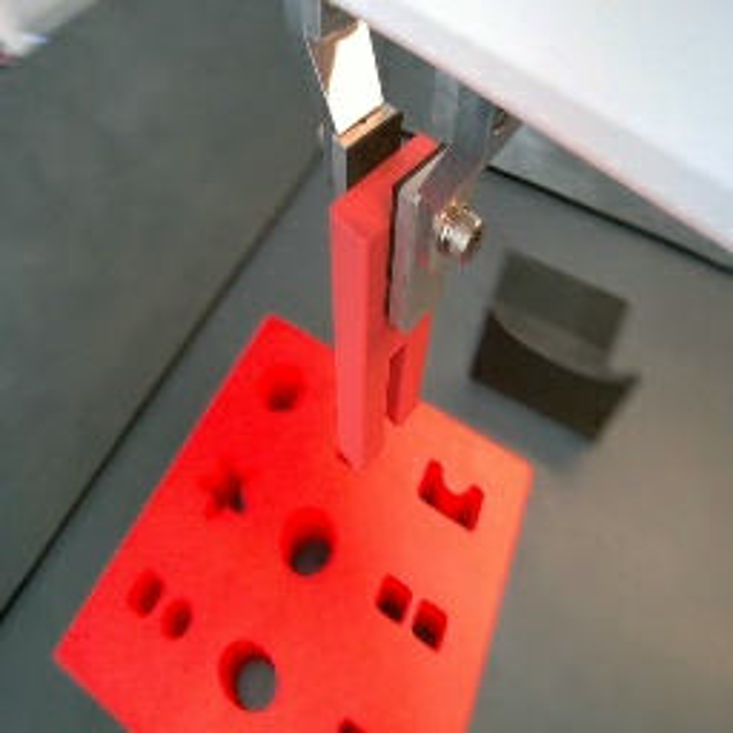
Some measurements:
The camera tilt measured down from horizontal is 55°.
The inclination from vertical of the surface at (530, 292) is 34°.
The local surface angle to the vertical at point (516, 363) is 0°.
